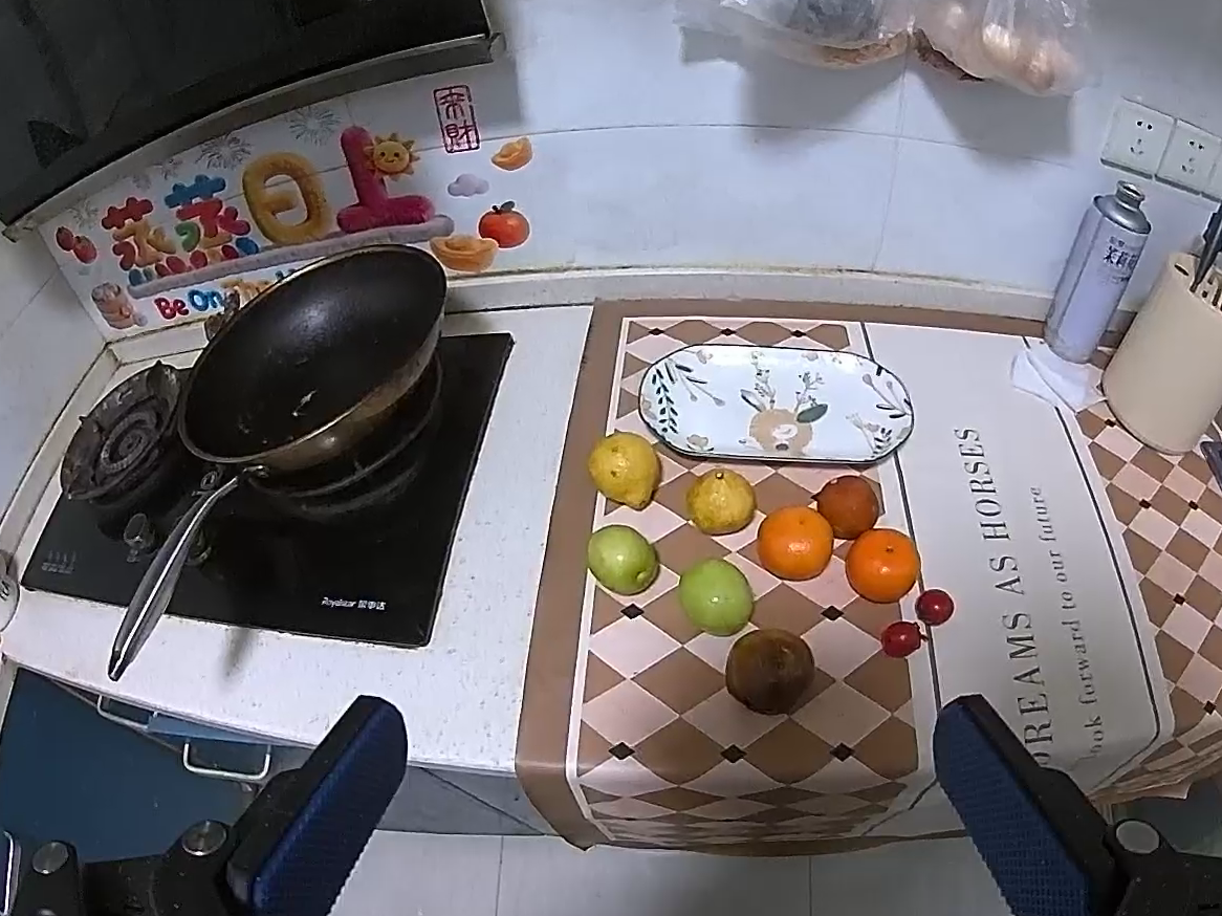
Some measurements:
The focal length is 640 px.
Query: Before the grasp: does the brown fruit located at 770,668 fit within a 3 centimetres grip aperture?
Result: no
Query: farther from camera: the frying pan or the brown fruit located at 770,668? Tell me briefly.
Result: the frying pan
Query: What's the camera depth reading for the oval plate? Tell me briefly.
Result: Its depth is about 65.7 centimetres.
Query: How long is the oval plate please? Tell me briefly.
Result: It's 27.9 centimetres long.
